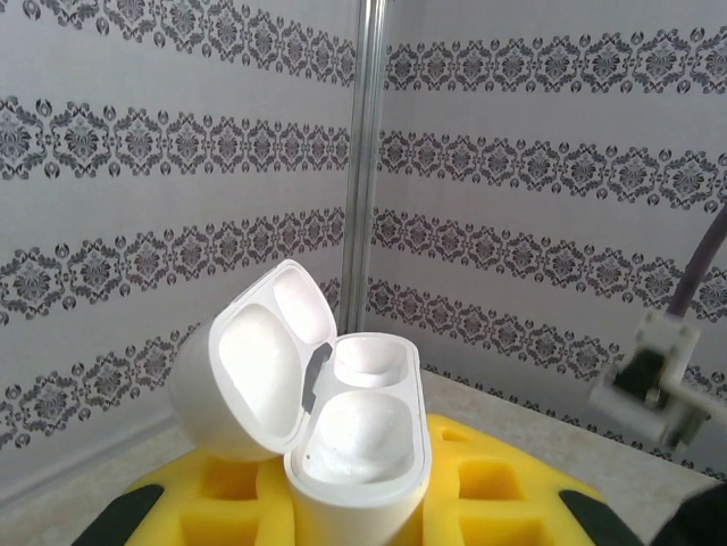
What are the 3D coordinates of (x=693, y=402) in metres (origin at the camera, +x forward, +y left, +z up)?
(0.185, -0.142, -0.052)

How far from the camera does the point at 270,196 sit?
65.9 cm

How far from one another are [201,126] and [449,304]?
1.558 ft

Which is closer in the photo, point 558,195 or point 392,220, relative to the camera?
point 558,195

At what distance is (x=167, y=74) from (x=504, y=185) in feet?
1.57

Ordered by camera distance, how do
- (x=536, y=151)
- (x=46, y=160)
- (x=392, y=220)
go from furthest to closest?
(x=392, y=220) > (x=536, y=151) > (x=46, y=160)

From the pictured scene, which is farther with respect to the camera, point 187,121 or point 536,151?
point 536,151

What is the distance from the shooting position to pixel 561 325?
666mm

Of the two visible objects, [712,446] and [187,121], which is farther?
[712,446]

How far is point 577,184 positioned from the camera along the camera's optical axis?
615mm

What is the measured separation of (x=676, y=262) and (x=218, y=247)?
1.960 feet

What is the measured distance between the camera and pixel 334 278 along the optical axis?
837 mm

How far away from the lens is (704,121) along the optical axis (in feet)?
1.71

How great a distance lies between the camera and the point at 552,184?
63.4cm

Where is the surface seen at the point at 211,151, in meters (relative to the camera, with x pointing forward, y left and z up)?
(0.561, 0.181, 0.157)

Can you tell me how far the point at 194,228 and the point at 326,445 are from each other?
54.1 centimetres

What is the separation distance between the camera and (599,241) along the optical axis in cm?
61.3

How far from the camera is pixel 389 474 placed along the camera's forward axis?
0.07m

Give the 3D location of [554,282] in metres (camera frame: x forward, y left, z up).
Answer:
(0.660, -0.295, -0.009)

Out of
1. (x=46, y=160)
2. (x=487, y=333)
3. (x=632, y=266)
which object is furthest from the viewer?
(x=487, y=333)

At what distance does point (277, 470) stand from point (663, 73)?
2.184ft

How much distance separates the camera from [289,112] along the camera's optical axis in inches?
25.53

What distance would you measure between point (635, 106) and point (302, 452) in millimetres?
655
